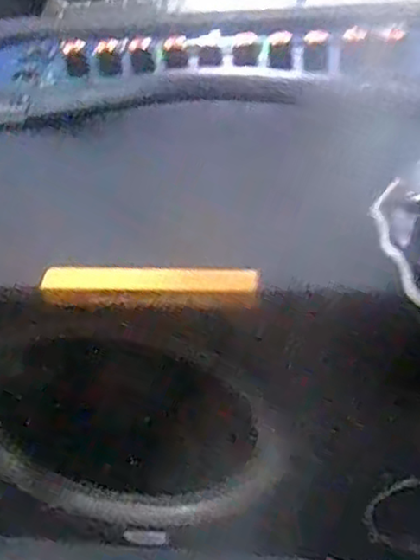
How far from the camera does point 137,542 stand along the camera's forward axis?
1.384ft

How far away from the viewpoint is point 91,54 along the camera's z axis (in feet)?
1.308

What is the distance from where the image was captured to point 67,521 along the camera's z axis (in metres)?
0.429

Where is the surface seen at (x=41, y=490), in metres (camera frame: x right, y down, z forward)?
(-0.103, 0.127, 0.418)

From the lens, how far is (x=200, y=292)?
0.822 ft

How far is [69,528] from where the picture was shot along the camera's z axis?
16.94 inches

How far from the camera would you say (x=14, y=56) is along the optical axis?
42.3cm

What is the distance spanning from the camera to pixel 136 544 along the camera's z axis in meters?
0.423

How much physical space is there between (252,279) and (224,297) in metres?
0.013

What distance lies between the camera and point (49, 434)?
1.335ft

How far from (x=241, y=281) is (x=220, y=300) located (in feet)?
0.035

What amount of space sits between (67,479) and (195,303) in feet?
0.707

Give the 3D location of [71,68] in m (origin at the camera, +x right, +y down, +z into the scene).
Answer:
(-0.083, -0.127, 0.400)

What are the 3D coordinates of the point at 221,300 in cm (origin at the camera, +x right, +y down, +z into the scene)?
(0.4, 0.7, 25.3)

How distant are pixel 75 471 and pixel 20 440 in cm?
3.8

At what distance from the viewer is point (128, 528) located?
42.0 cm

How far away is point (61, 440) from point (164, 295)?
19.5 cm
